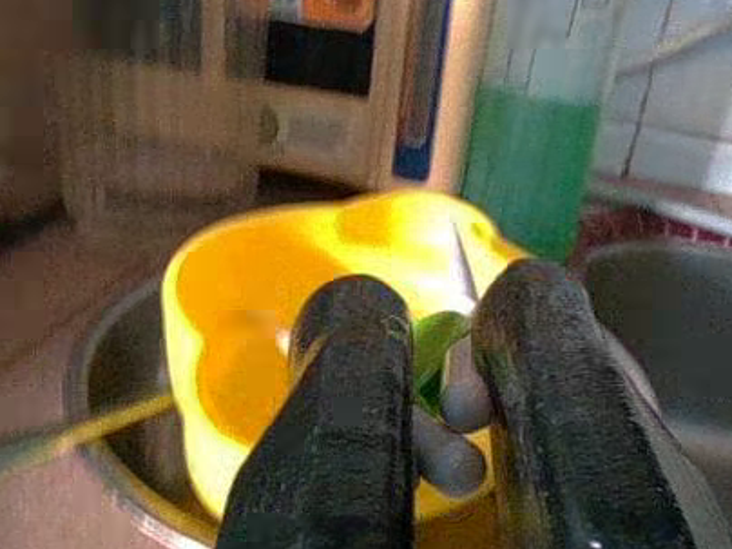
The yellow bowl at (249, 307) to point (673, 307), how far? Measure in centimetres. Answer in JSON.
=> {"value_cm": 31.5}
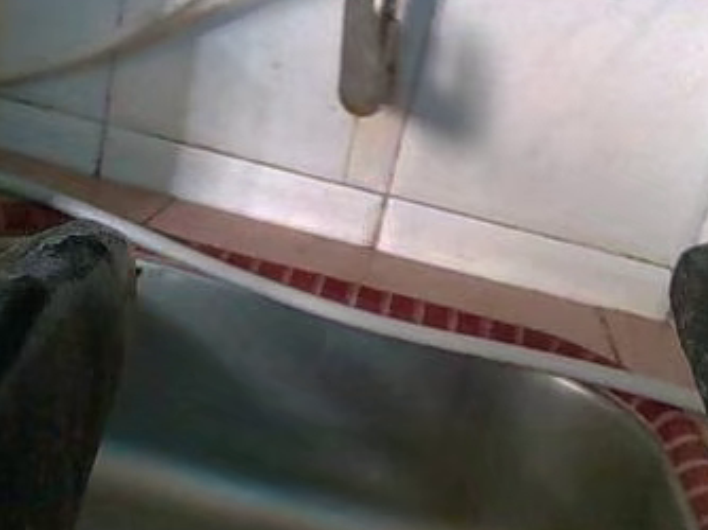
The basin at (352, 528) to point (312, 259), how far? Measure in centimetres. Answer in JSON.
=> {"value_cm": 15.9}
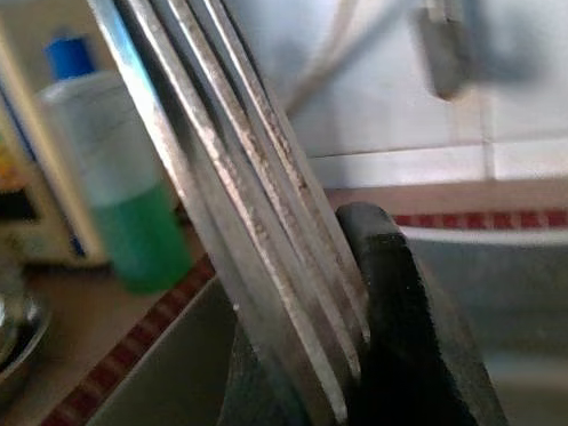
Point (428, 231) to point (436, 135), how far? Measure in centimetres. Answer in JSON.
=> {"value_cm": 9.9}
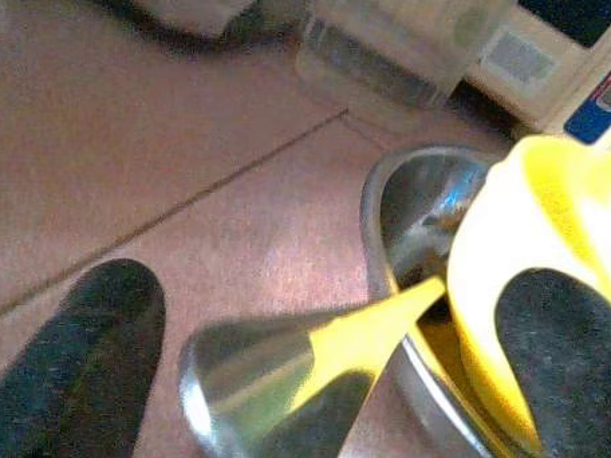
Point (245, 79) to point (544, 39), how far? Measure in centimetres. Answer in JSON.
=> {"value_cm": 15.2}
